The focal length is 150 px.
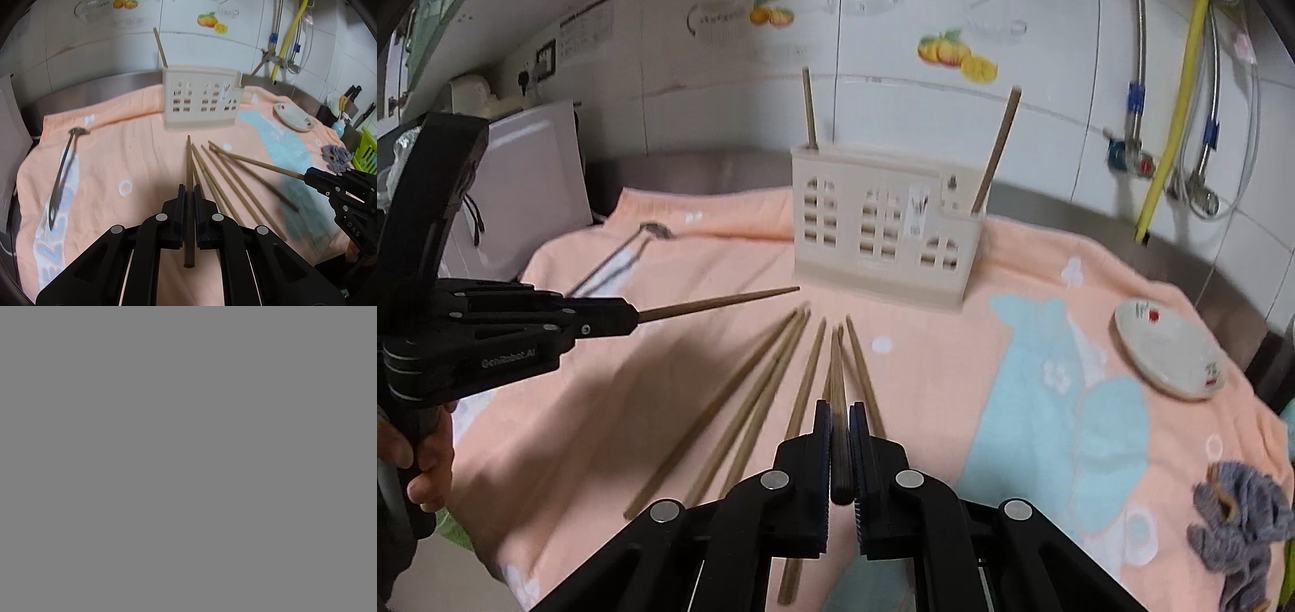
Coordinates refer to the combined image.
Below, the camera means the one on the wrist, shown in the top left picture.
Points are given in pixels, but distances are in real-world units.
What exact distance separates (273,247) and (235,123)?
1.218 feet

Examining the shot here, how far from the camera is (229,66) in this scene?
0.402 meters

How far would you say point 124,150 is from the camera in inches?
10.55

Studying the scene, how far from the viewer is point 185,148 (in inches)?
11.48

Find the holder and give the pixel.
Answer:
(200, 101)

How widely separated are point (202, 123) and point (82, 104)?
0.330m

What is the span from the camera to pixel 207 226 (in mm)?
73

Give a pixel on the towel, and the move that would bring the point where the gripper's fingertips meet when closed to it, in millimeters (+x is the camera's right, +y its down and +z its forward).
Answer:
(132,160), offset (-106, -20, 123)

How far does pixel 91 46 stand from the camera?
22.4 cm

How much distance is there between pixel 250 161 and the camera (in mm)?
279

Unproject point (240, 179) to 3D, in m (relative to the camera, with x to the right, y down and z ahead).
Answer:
(0.091, 0.048, 0.245)

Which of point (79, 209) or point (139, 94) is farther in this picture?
point (139, 94)

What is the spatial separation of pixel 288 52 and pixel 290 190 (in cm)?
53.8

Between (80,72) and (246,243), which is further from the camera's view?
(80,72)

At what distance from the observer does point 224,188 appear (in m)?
0.231

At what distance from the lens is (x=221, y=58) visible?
37.6 cm

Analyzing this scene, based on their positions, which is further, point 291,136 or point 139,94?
point 291,136

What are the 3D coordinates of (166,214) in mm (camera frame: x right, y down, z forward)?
(-14, 37, 80)

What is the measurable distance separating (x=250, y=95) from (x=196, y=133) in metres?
0.292
